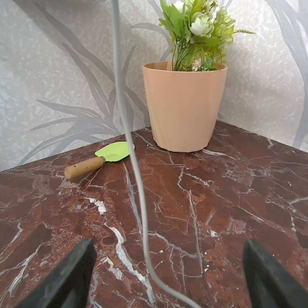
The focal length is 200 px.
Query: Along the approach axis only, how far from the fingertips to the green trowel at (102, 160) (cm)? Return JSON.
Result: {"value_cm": 29.5}
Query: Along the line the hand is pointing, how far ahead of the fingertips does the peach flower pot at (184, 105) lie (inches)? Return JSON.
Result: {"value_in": 12.9}
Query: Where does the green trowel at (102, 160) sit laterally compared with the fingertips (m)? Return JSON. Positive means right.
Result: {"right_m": -0.132}
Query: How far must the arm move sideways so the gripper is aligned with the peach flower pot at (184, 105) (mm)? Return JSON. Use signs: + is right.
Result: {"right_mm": 43}
